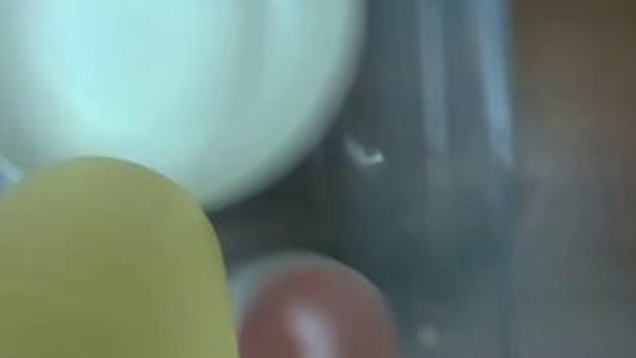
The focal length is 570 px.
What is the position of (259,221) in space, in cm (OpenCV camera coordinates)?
(-3.7, 2.6, 35.0)

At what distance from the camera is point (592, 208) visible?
0.412 metres

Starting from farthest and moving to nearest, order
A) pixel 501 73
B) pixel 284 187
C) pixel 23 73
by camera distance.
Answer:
pixel 501 73
pixel 284 187
pixel 23 73

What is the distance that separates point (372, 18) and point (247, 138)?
0.424ft

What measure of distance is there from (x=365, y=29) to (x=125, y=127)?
0.162m

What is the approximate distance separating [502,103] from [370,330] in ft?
0.685

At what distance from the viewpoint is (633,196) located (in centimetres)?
42.1

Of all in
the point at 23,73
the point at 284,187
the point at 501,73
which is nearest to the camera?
the point at 23,73

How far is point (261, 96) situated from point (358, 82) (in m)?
0.082

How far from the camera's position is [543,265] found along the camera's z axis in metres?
0.402

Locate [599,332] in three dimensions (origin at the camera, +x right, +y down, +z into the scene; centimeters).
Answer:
(19.4, 10.7, 41.4)

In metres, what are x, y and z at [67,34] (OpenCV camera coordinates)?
(-0.132, -0.076, 0.293)

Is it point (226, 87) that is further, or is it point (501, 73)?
point (501, 73)

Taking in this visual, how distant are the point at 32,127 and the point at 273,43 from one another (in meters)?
0.137

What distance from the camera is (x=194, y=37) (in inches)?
12.16

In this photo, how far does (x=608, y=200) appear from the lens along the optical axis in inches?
16.36

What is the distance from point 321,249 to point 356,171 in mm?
54

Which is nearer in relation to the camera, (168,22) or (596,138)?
(168,22)

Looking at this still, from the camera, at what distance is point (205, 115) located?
12.18 inches

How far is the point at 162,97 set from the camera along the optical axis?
307mm

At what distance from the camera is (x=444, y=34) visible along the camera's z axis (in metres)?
0.384

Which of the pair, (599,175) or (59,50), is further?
(599,175)

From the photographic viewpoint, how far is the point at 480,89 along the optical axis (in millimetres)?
390
